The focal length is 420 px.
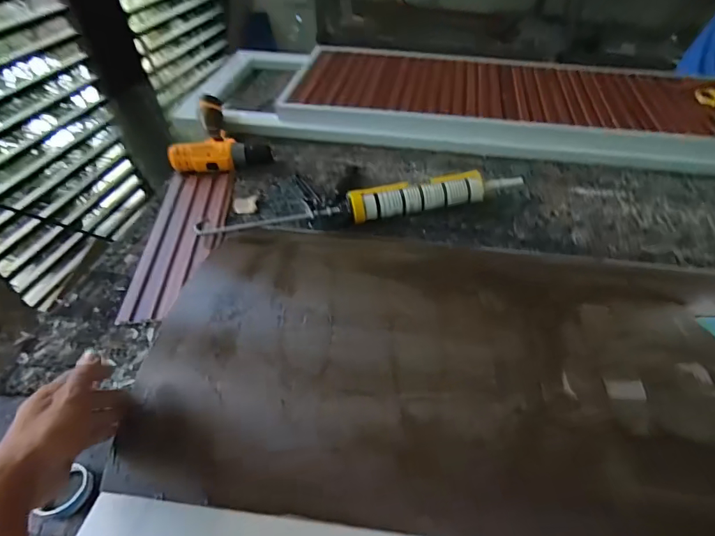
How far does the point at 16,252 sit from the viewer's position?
1.510 metres

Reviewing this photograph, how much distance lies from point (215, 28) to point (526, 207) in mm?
2272

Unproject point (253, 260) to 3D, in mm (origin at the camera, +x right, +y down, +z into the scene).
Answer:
(-144, -11, 605)

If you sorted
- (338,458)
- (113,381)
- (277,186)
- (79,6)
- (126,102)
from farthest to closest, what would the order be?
(126,102)
(79,6)
(277,186)
(113,381)
(338,458)

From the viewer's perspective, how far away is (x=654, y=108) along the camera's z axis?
0.949 m

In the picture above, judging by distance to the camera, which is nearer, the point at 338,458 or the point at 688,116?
the point at 338,458

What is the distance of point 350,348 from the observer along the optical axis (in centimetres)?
48.4

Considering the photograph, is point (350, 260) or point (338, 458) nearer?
point (338, 458)

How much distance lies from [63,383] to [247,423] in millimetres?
169

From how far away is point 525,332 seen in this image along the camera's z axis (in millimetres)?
473

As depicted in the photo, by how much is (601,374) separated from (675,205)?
0.524 m

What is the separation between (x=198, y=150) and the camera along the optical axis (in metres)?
0.846

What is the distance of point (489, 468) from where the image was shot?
1.330 ft

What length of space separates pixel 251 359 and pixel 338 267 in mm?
169

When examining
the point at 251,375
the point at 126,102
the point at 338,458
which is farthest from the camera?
the point at 126,102

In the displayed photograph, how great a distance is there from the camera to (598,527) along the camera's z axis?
1.227ft

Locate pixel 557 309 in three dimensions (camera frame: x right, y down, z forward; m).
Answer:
(0.250, 0.052, 0.497)

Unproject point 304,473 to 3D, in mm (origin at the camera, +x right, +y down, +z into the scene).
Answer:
(-51, 206, 425)

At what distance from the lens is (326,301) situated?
531 millimetres

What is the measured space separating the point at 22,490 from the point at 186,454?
0.138 m

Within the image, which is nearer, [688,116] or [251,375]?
[251,375]

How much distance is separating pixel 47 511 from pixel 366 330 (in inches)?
14.44

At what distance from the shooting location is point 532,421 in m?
0.422
